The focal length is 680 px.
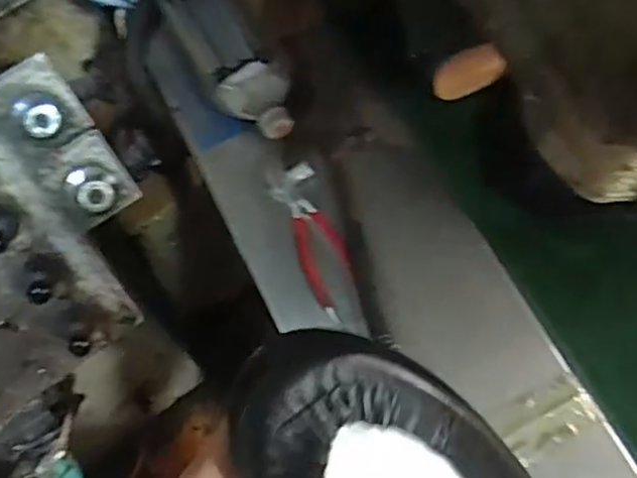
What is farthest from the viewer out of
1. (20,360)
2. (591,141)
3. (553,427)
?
(20,360)

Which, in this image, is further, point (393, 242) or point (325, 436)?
point (393, 242)

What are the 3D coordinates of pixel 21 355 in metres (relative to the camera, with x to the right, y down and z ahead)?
(-0.298, 0.117, 0.686)

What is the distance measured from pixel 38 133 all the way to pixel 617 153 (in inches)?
20.56

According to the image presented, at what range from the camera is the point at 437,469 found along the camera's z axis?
0.716ft

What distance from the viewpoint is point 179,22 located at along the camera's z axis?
773 mm

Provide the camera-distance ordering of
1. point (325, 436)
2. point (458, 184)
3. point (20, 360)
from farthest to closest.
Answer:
point (458, 184), point (20, 360), point (325, 436)

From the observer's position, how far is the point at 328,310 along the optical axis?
66.0cm

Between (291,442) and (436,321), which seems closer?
(291,442)

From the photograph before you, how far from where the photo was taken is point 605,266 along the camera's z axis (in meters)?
0.738

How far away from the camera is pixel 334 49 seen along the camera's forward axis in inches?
29.55

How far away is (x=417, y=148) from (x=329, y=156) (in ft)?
0.401

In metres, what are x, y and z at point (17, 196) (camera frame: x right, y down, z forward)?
(-0.285, -0.041, 0.647)

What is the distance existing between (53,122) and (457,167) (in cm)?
43.1

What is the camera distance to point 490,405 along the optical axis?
24.67 inches

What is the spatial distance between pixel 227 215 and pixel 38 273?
0.194m

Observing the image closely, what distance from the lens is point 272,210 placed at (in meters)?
0.711

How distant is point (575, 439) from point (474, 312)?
0.468 ft

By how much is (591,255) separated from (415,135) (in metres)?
0.232

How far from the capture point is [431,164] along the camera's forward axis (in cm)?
78.2

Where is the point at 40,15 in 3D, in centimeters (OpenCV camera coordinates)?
(-36.1, -29.1, 88.8)

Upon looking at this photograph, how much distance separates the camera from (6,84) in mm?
635

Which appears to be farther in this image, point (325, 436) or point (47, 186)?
point (47, 186)
